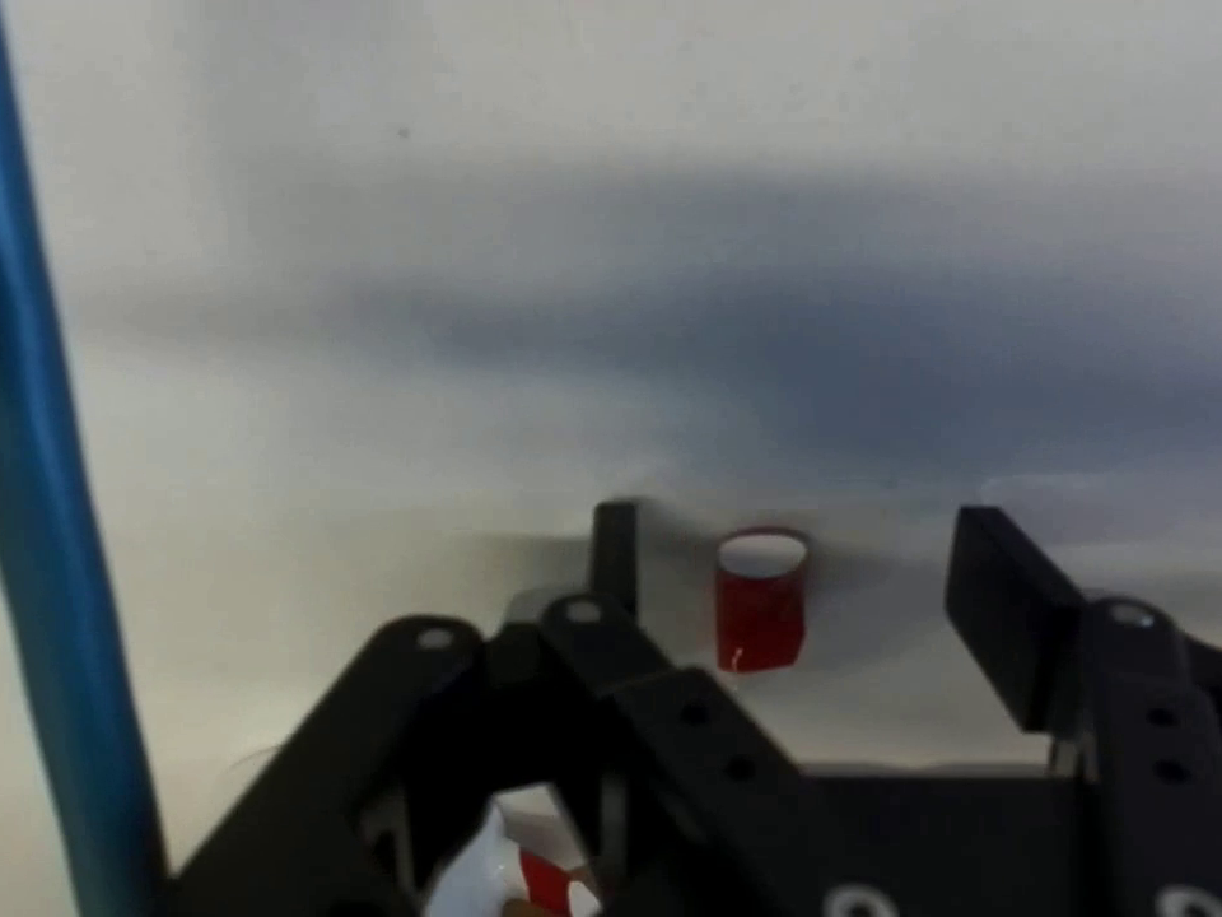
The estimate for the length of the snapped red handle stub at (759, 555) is 3 centimetres.
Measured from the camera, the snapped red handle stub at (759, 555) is 18 centimetres away.
